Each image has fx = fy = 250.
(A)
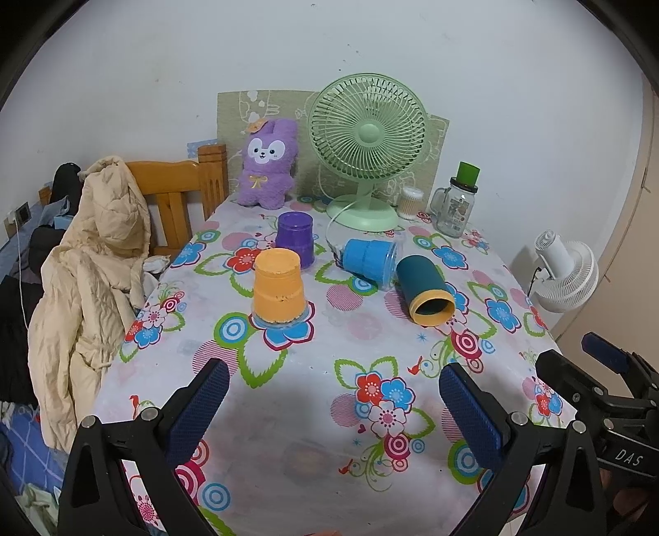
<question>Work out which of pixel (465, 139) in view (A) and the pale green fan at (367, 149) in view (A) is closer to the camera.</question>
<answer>pale green fan at (367, 149) in view (A)</answer>
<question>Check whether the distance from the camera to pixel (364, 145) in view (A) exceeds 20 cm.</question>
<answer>yes</answer>
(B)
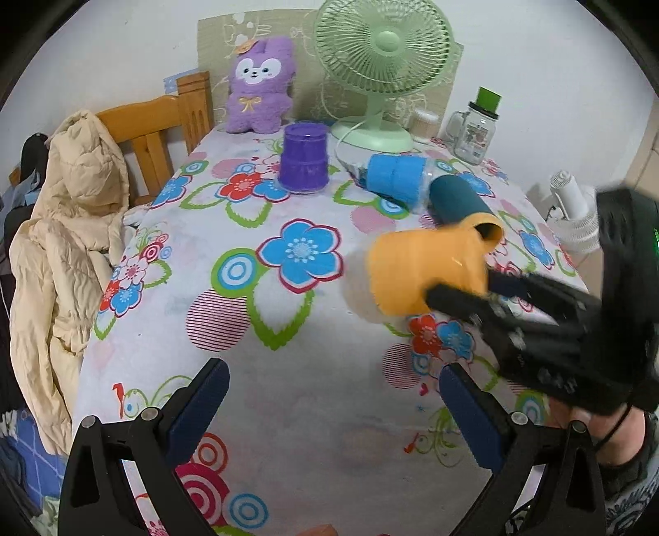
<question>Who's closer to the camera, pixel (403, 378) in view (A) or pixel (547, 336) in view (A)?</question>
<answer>pixel (403, 378) in view (A)</answer>
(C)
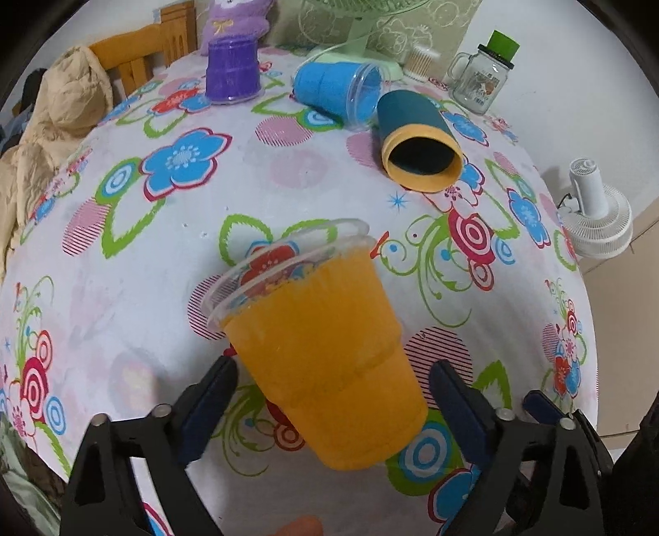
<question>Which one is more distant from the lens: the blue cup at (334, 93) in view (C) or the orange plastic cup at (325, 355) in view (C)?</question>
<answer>blue cup</answer>
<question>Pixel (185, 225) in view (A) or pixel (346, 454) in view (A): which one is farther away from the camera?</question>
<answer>pixel (185, 225) in view (A)</answer>
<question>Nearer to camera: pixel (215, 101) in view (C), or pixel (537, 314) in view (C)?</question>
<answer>pixel (537, 314) in view (C)</answer>
